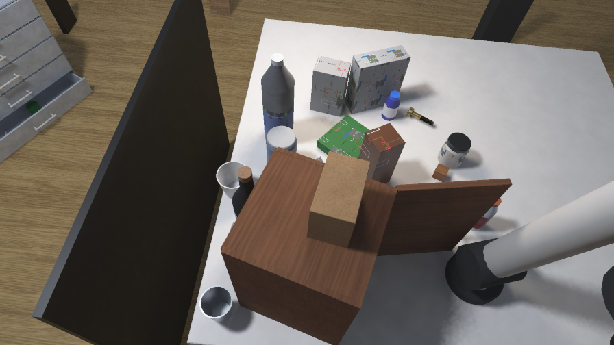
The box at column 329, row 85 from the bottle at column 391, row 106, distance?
208 millimetres
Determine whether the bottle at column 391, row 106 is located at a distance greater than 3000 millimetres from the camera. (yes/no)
no
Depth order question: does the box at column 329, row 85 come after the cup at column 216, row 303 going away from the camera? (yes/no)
yes
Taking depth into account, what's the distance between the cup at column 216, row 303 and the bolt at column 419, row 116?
826 millimetres
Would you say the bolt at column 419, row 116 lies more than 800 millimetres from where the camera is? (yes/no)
yes
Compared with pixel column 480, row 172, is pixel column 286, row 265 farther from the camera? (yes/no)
no
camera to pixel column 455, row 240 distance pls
1006 millimetres
